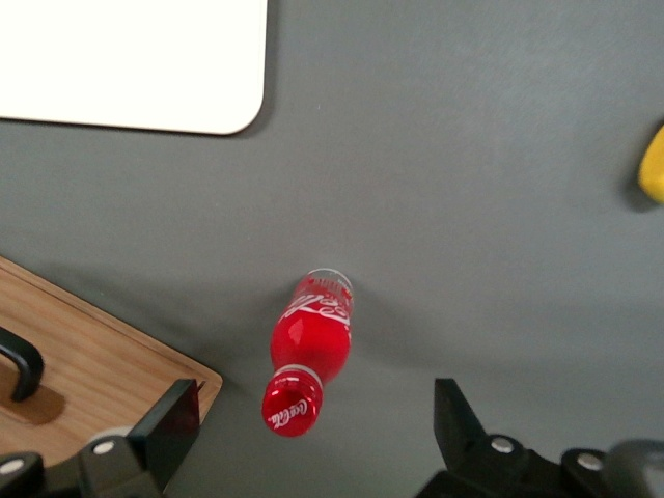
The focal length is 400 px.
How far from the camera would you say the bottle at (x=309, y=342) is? 23.8 cm
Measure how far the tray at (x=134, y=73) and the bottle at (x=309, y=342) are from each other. 27.3 cm
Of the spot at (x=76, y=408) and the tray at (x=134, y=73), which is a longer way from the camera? the tray at (x=134, y=73)
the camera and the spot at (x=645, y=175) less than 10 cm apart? no
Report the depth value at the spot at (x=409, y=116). 33.5 cm
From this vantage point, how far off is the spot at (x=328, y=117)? 33.8 cm
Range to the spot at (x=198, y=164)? 34.9 cm
